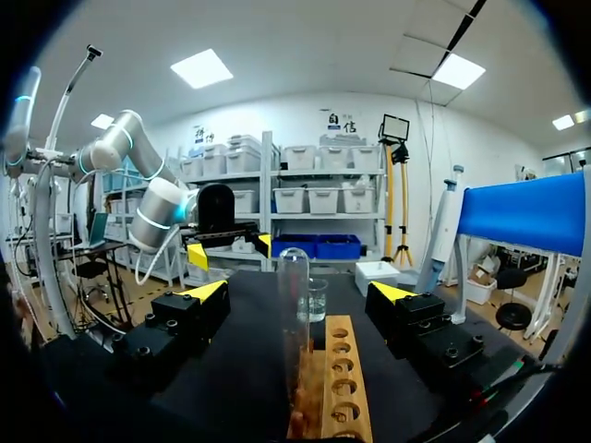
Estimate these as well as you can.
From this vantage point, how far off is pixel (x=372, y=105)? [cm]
~222.6 cm
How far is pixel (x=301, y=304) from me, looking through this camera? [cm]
~11.6 cm
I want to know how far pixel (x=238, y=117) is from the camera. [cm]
~248.1 cm
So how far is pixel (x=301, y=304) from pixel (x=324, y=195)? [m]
~1.634 m
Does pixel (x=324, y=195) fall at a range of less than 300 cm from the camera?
Yes
